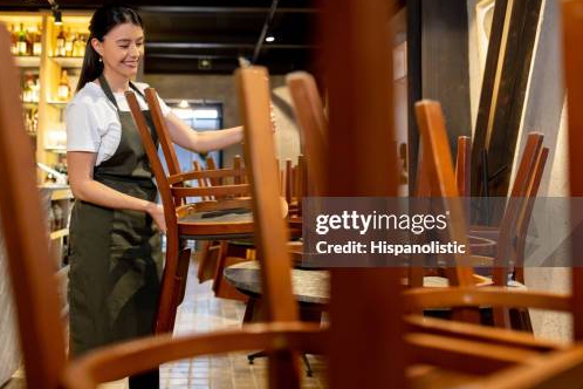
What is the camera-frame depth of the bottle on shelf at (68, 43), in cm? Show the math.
Edges: (66, 29), (68, 56)
True size parallel to the image plane ≈ 30.6 cm
Size in pixels = √((68 - 66)² + (56 - 29)²) = 27 px
Focal length ≈ 630 px
Distance from the camera = focal length · true size / size in pixels = 630 · 30.6 / 27 = 714.0 cm
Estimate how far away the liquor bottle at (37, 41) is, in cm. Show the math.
Edges: (37, 26), (37, 56)
True size parallel to the image plane ≈ 32.7 cm
Size in pixels = 56 - 26 = 30 px
Distance from the camera = focal length · true size / size in pixels = 630 · 32.7 / 30 = 686.7 cm
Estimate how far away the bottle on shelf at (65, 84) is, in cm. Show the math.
Edges: (65, 69), (63, 101)
True size parallel to the image plane ≈ 35.5 cm
Size in pixels = √((65 - 63)² + (101 - 69)²) = 32 px
Distance from the camera = focal length · true size / size in pixels = 630 · 35.5 / 32 = 698.9 cm
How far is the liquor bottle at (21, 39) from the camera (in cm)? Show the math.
Edges: (20, 22), (23, 56)
True size parallel to the image plane ≈ 36.9 cm
Size in pixels = √((23 - 20)² + (56 - 22)²) = 34 px
Distance from the camera = focal length · true size / size in pixels = 630 · 36.9 / 34 = 683.7 cm
